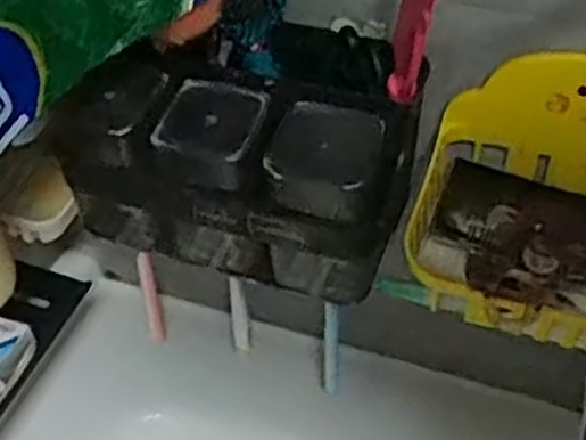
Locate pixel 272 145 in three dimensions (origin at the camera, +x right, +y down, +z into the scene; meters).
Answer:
(-0.012, -0.044, 0.512)

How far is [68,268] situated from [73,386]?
12.3 cm

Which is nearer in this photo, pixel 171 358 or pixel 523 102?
pixel 523 102

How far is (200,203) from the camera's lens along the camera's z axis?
0.537 m

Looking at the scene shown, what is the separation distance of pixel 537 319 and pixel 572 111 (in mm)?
136

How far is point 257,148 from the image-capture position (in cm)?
50.4

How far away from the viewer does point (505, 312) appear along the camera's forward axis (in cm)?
51.6

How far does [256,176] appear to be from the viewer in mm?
501

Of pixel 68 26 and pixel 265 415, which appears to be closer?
pixel 68 26

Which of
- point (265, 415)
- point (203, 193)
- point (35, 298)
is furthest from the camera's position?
point (265, 415)

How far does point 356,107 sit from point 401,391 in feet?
1.077

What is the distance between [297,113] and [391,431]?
0.340 m

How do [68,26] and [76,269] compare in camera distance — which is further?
[76,269]

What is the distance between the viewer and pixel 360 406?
748mm

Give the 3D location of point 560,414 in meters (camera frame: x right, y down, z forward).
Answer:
(0.230, 0.167, 0.739)

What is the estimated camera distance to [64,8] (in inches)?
17.99

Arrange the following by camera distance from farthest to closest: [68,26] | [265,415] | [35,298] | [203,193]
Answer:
1. [265,415]
2. [35,298]
3. [203,193]
4. [68,26]

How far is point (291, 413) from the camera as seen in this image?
75.8 centimetres

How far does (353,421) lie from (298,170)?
320 millimetres

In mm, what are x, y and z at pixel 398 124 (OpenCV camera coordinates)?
(63, -56, 512)

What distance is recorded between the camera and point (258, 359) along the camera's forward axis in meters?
0.769

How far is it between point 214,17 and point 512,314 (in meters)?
0.247

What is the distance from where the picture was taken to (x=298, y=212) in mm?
508
